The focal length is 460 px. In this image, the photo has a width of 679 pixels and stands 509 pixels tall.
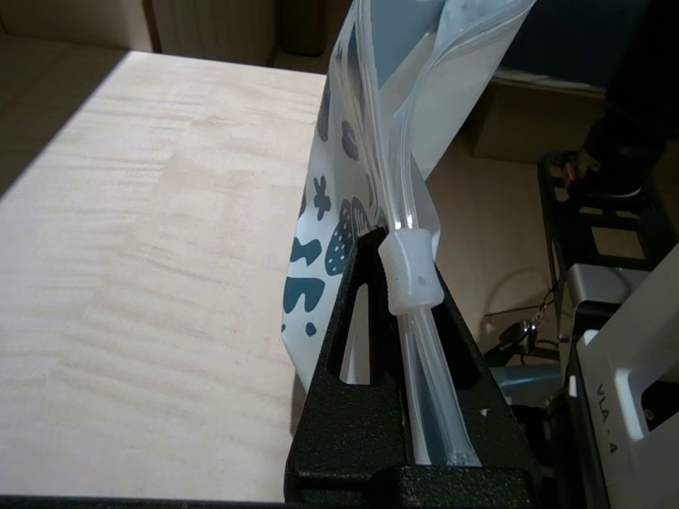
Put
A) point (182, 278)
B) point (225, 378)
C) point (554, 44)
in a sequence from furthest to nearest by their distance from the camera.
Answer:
point (554, 44)
point (182, 278)
point (225, 378)

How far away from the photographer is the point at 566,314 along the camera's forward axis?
1.638ft

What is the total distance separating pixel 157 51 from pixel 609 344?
0.47 metres

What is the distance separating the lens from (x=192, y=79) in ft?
1.22

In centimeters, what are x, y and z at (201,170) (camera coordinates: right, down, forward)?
(-9.0, -5.4, 29.9)

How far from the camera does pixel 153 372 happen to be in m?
0.21

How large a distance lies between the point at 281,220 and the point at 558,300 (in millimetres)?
389

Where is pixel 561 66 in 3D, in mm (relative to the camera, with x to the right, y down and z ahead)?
(603, -510, 1238)

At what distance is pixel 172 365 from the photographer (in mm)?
210

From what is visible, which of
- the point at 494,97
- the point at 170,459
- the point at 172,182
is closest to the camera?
the point at 170,459

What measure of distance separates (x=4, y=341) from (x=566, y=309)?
49.8 cm

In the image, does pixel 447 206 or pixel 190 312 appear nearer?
pixel 190 312

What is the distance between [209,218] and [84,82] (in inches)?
7.21

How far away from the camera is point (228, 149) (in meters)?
0.32

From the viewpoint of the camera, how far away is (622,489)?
14.10 inches

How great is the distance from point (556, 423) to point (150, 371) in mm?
458

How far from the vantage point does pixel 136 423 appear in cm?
19.2

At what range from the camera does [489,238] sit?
53.20 inches

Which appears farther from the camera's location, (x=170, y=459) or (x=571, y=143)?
(x=571, y=143)

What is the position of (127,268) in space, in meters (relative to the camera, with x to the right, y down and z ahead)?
(-0.112, 0.008, 0.244)

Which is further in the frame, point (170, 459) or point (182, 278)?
point (182, 278)

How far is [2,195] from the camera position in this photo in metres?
0.27

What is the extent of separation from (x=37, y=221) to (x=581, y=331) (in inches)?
19.19
